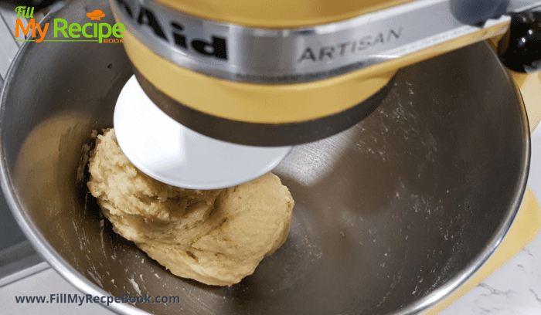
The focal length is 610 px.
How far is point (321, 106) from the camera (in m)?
0.236
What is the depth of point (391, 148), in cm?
40.1
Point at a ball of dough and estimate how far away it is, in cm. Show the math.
Pixel: (191, 217)
Edge pixels: (87, 183), (280, 245)
Apparent span = √((280 − 87)² + (245 − 183)²) = 203 px
Real span ≈ 12.9 cm
Depth = focal length × real span ÷ apparent span = 610 × 12.9 ÷ 203 = 38.8 cm
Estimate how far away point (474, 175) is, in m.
0.333
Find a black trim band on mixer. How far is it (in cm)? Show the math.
Pixel: (260, 129)
Edge pixels: (144, 92), (367, 115)
Apparent span = √((367 − 144)² + (115 − 92)²) = 224 px
Real span ≈ 9.0 cm
Depth = focal length × real span ÷ apparent span = 610 × 9.0 ÷ 224 = 24.5 cm
